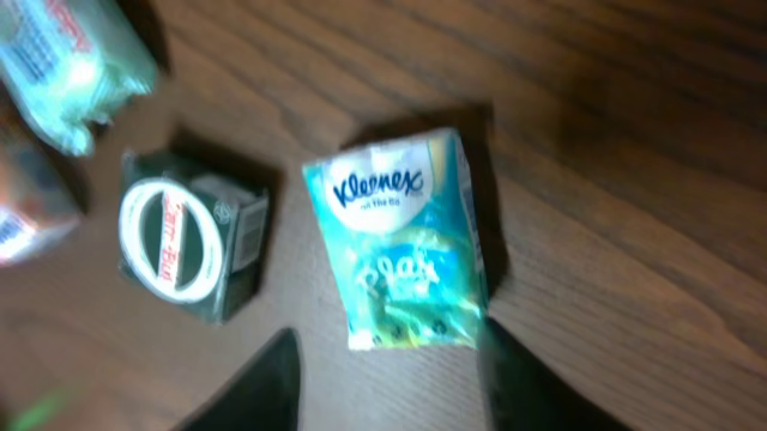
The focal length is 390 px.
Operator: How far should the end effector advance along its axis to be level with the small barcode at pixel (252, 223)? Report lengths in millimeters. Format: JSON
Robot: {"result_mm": 77}
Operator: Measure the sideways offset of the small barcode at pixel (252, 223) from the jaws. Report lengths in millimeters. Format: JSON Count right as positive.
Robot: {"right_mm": -55}
